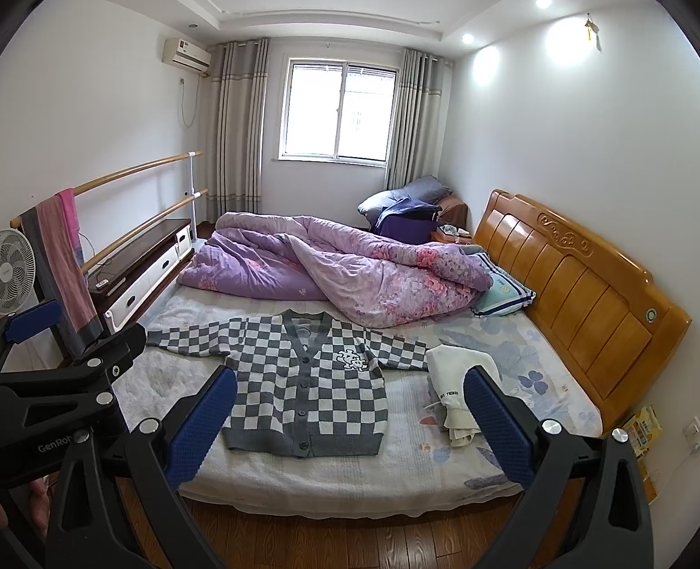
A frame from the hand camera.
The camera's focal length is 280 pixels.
- Which sits in front relative to the camera, the spot at x=239, y=354 or the spot at x=493, y=278?
- The spot at x=239, y=354
- Is the spot at x=202, y=255 or the spot at x=167, y=159 the nearer one?
- The spot at x=202, y=255
- Which is farther out, the spot at x=213, y=473 or the spot at x=334, y=362?
- The spot at x=334, y=362
- From where this photo was taken, how far away is the spot at x=271, y=403? Measure in millimetres.
- 764 millimeters
